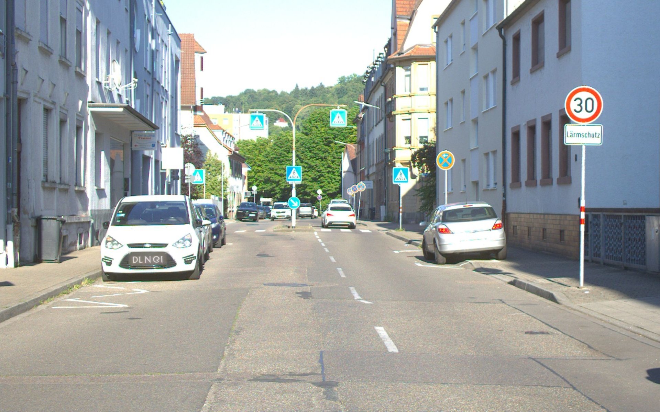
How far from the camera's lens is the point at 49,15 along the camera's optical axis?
27165 millimetres

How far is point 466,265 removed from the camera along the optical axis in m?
28.4

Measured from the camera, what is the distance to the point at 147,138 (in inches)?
1715

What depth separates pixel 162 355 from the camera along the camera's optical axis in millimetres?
11155

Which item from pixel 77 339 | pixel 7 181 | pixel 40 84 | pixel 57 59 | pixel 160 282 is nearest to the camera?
pixel 77 339

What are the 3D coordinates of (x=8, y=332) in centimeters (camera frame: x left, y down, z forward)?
(364, 147, 1341)

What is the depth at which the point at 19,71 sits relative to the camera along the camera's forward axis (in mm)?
24045

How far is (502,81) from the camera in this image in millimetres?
40738

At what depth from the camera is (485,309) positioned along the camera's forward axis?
55.0ft

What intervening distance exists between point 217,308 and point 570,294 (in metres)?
5.69

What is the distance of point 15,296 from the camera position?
16.9 meters

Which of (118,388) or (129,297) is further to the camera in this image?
(129,297)

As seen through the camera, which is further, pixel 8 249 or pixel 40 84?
pixel 40 84

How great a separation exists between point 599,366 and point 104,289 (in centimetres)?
1099

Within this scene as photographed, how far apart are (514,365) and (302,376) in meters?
2.06

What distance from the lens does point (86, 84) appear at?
32271mm

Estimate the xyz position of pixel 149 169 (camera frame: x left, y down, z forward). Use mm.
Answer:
(7209, -1311, 47667)

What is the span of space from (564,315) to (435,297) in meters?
2.81

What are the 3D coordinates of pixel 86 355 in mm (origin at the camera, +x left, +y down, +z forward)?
(2341, 1480, 11423)

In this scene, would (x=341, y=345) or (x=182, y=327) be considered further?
(x=182, y=327)

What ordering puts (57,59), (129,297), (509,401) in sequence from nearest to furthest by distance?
1. (509,401)
2. (129,297)
3. (57,59)

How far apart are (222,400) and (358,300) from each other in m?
9.04

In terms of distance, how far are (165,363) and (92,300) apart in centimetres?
741
